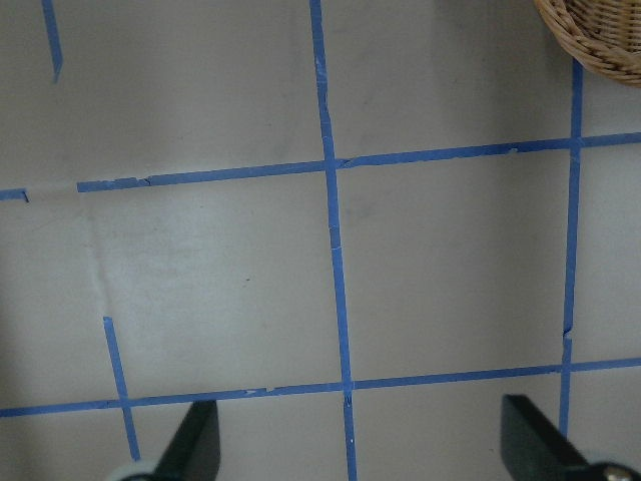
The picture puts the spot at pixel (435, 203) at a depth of 458mm.
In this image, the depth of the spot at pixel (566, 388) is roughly 506mm.
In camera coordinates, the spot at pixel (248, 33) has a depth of 422mm.
